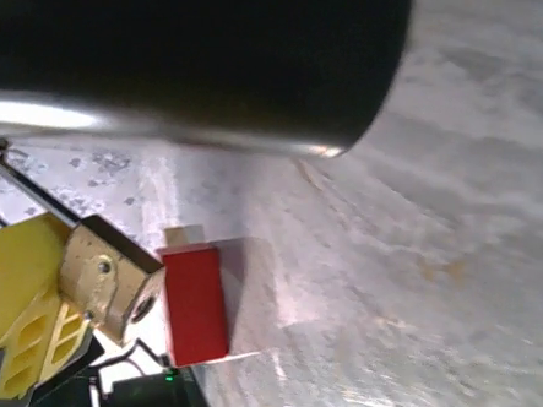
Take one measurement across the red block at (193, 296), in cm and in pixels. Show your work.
True span ≈ 6.1 cm
Edges: (188, 245), (200, 362)
Apparent span = √((200 - 188)² + (362 - 245)²) = 118 px
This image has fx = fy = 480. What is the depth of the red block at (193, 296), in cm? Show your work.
Depth = focal length · true span / apparent span = 480 · 6.1 / 118 = 24.8 cm
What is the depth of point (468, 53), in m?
0.07
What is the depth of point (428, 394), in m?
0.09
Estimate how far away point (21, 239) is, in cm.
12.6
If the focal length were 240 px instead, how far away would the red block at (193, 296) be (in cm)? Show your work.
Depth = focal length · true span / apparent span = 240 · 6.1 / 118 = 12.4 cm
